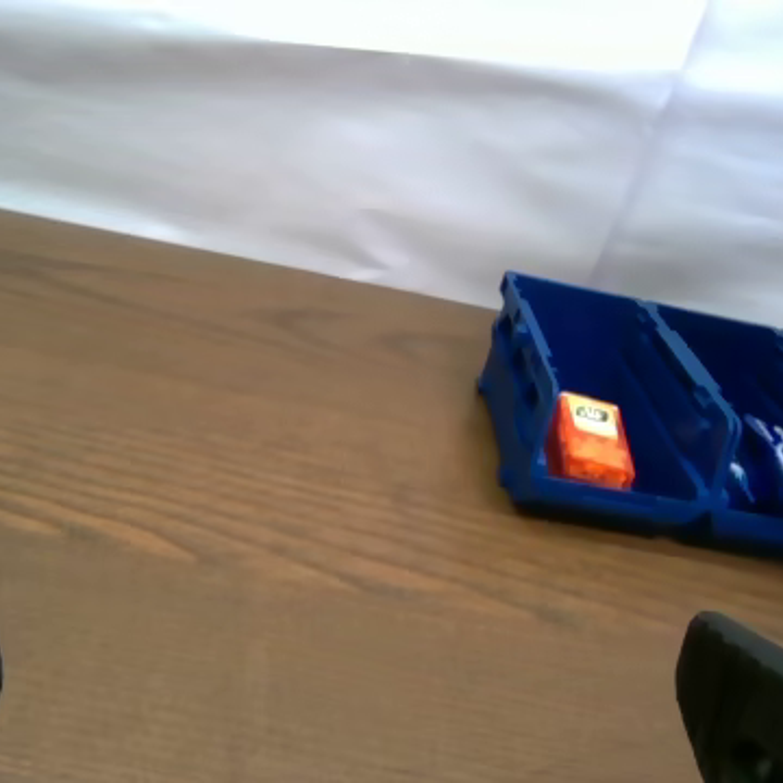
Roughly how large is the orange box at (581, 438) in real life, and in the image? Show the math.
Physical size ~ 4.4 cm
Endpoints: (549, 431), (629, 449)
Size in pixels = sqrt((629 - 549)**2 + (449 - 431)**2) = 82 px
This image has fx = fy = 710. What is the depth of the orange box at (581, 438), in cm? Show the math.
Depth = focal length * physical size / size in pixels = 710 * 4.4 / 82 = 38.1 cm
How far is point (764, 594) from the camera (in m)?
0.371
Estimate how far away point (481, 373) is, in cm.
52.4
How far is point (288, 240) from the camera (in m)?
0.600
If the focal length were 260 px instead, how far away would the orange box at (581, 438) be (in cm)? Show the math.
Depth = focal length * physical size / size in pixels = 260 * 4.4 / 82 = 14.0 cm
